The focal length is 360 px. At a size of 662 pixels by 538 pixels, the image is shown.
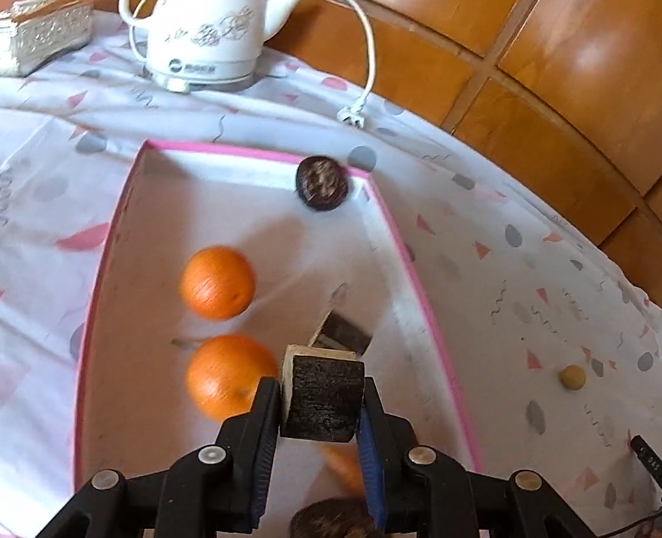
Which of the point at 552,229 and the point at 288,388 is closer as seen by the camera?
the point at 288,388

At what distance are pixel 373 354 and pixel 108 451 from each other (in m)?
0.159

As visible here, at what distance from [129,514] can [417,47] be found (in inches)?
21.66

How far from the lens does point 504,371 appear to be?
0.258 metres

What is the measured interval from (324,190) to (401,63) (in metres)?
0.318

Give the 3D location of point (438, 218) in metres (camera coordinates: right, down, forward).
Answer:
(0.115, -0.055, 0.367)

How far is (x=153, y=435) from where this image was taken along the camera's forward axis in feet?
0.444

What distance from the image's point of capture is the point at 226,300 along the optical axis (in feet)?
0.551

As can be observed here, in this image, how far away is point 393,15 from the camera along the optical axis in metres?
0.402

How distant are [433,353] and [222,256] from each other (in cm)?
13.3

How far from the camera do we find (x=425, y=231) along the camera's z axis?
33.6 centimetres

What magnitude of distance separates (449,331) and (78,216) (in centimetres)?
28.5

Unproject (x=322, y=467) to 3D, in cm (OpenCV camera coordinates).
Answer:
(-0.3, 9.8, 15.6)

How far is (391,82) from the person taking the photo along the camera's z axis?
0.469 meters

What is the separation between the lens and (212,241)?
0.223 meters

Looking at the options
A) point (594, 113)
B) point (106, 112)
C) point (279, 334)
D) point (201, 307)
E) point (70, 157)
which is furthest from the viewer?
point (594, 113)

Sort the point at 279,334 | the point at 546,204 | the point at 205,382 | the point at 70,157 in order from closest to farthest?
the point at 205,382 < the point at 279,334 < the point at 70,157 < the point at 546,204

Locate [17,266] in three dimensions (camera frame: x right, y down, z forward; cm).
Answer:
(-19.3, -0.6, 15.5)

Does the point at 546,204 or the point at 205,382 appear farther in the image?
the point at 546,204

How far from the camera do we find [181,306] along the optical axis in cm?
18.5

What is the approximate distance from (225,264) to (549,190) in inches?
22.11

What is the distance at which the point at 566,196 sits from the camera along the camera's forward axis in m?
0.507

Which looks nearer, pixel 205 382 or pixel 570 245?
pixel 205 382
